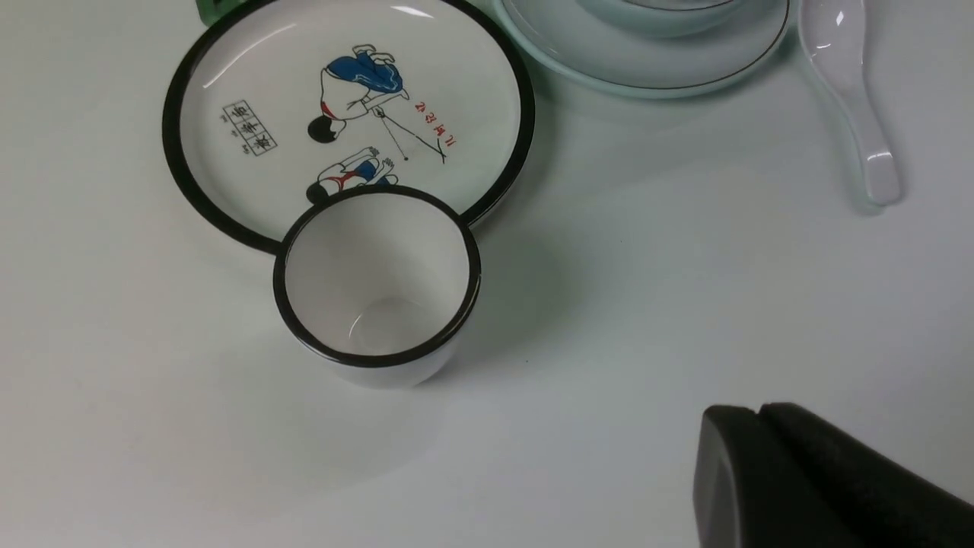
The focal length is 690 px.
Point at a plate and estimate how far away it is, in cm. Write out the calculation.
Position in the image: (336, 96)
Endpoints: (163, 126), (533, 126)
Size in pixels = 533 - 163 = 370 px
Real size ≈ 18.7 cm
Depth = focal length · real size / size in pixels = 690 · 18.7 / 370 = 34.9 cm
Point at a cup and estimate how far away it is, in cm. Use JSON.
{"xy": [377, 265], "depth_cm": 30.5}
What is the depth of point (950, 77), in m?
0.423
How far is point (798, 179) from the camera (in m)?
0.383
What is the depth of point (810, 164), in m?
0.387
